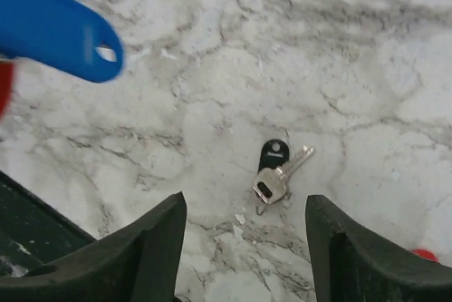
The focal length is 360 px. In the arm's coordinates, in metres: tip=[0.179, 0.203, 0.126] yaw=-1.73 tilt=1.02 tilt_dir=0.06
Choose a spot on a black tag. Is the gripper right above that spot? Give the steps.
Black tag: at (274, 155)
Where the gripper would land: (303, 197)
Gap right in the image ≈ -0.020 m
Gap up in the image ≈ 0.031 m
Image right, in the arm's axes = (cos(yaw), sin(yaw)) = (cos(-1.73), sin(-1.73)) = (-0.159, -0.987)
Image up, in the arm's axes = (-sin(yaw), cos(yaw)) = (0.987, -0.159)
Move = gap right · image right + gap up · image up = -0.020 · (-0.159, -0.987) + 0.031 · (0.987, -0.159) = (0.034, 0.015) m
New position = tip + move = (0.179, 0.203) + (0.034, 0.015) = (0.213, 0.218) m
Length of the move = √(0.034² + 0.015²) = 0.037 m
Lined up (within 0.02 m)? 0.037 ≥ 0.02, so no
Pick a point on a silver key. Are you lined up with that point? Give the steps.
Silver key: at (271, 180)
Where the gripper would land: (303, 197)
Gap right in the image ≈ -0.024 m
Gap up in the image ≈ 0.012 m
Image right, in the arm's axes = (cos(yaw), sin(yaw)) = (cos(-1.73), sin(-1.73)) = (-0.159, -0.987)
Image up, in the arm's axes = (-sin(yaw), cos(yaw)) = (0.987, -0.159)
Move = gap right · image right + gap up · image up = -0.024 · (-0.159, -0.987) + 0.012 · (0.987, -0.159) = (0.016, 0.022) m
New position = tip + move = (0.179, 0.203) + (0.016, 0.022) = (0.195, 0.225) m
Length of the move = √(0.016² + 0.022²) = 0.027 m
Lined up (within 0.02 m)? 0.027 ≥ 0.02, so no
